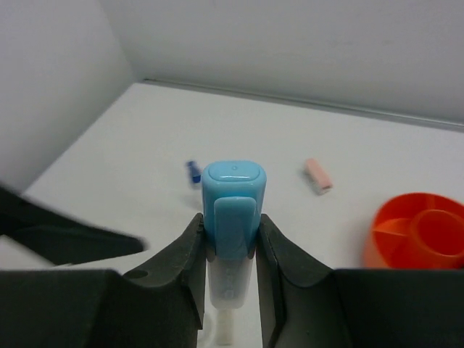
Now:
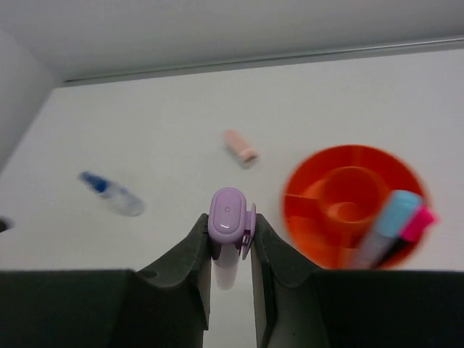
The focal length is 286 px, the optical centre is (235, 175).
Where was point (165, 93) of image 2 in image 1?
[245, 113]
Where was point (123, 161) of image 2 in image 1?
[199, 162]
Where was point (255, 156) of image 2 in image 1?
[331, 187]
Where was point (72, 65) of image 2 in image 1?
[155, 67]
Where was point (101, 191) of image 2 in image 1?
[196, 182]
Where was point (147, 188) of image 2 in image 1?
hidden
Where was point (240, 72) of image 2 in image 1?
[318, 112]
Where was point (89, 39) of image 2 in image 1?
[184, 50]
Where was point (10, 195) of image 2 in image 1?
[80, 166]
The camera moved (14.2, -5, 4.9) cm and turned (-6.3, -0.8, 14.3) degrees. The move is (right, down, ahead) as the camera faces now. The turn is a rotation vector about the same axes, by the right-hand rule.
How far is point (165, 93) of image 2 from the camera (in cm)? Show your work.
Same point in image 1: (245, 113)
Lens distortion: small
Without the rotation = (245, 113) rotated by (6.3, 0.8, -14.3) degrees = (229, 78)
Disparity in x = 229 − 165 = 64 px
Pixels from centre = 229 − 235 = -6 px
Depth = (focal length × move right − pixels from centre × move ahead) ÷ disparity = (286 × 14.2 − (-6) × 4.9) ÷ 64 = (4061.2 − (-29.4)) ÷ 64 = 4090.6 ÷ 64 = 63.9 cm
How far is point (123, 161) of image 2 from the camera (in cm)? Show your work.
Same point in image 1: (199, 162)
Lens distortion: small
Without the rotation = (199, 162) rotated by (6.3, 0.8, -14.3) degrees = (197, 140)
Disparity in x = 197 − 123 = 74 px
Pixels from centre = 197 − 235 = -38 px
Depth = (focal length × move right − pixels from centre × move ahead) ÷ disparity = (286 × 14.2 − (-38) × 4.9) ÷ 74 = (4061.2 − (-186.2)) ÷ 74 = 4247.4 ÷ 74 = 57.4 cm
